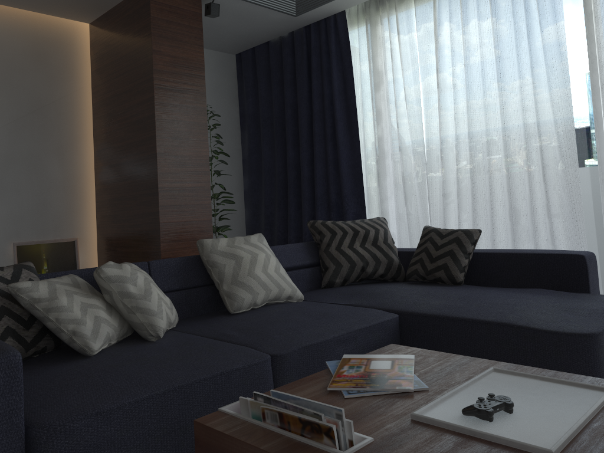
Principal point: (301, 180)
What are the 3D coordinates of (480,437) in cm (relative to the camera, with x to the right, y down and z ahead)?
(36, 51, 104)

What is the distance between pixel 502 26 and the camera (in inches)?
145

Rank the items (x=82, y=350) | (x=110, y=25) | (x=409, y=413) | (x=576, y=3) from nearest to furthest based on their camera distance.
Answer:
1. (x=409, y=413)
2. (x=82, y=350)
3. (x=576, y=3)
4. (x=110, y=25)

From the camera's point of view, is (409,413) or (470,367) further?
(470,367)

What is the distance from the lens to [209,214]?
4.03 meters

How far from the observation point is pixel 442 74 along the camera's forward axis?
157 inches

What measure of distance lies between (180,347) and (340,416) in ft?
3.70

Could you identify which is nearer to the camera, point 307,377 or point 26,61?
point 307,377

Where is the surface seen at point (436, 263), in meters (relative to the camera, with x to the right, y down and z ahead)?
(0.81, 0.50, 3.14)

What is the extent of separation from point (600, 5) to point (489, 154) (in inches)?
45.3

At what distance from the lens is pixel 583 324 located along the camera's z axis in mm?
2088

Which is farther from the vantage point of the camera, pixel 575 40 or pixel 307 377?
pixel 575 40

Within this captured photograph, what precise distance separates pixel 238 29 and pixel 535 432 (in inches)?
175

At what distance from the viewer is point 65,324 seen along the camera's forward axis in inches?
75.0

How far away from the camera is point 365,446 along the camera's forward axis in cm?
103

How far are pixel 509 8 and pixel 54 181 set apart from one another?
12.5ft

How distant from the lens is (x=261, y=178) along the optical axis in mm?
5464

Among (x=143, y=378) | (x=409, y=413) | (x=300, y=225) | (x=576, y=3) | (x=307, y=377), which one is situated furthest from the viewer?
(x=300, y=225)

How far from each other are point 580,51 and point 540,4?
1.35ft

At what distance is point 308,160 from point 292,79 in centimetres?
83

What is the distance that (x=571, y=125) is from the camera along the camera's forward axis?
11.1ft

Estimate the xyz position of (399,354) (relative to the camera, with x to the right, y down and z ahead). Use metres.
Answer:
(0.31, 0.55, 1.66)

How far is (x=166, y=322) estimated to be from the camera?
2.20m
